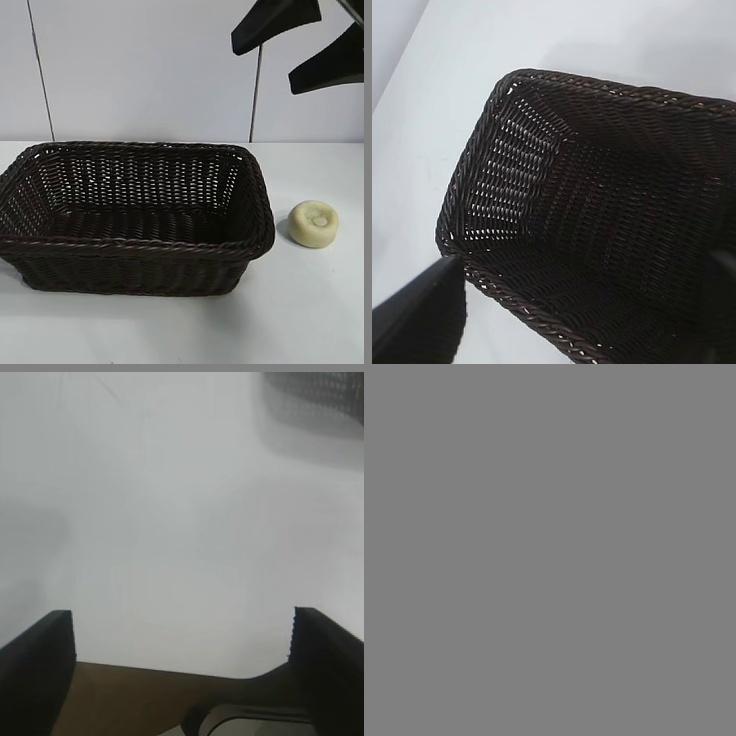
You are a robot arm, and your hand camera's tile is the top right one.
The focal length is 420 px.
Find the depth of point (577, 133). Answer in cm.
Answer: 45.7
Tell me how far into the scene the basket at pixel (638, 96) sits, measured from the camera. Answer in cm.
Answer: 30.6
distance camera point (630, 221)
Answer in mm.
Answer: 390
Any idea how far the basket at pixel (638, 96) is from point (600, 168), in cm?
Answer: 13.5
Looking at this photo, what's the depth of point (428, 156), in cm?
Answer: 60.6
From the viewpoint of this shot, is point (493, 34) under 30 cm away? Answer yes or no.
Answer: No.
